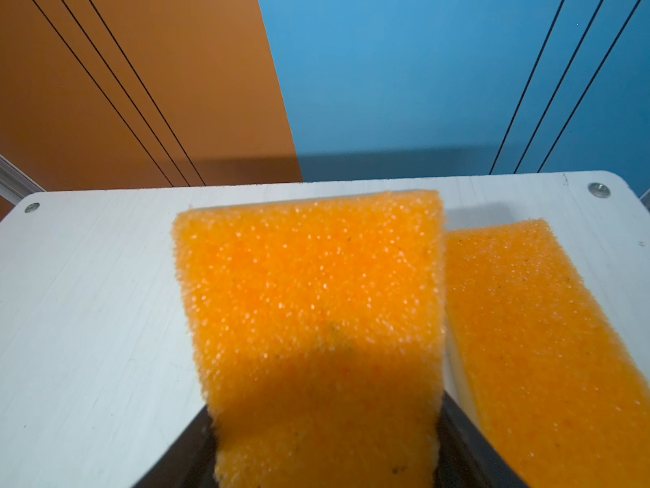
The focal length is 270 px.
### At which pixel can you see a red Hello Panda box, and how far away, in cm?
not in frame

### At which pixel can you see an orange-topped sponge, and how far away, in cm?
(313, 303), 6.8 cm

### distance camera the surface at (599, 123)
35.6 cm

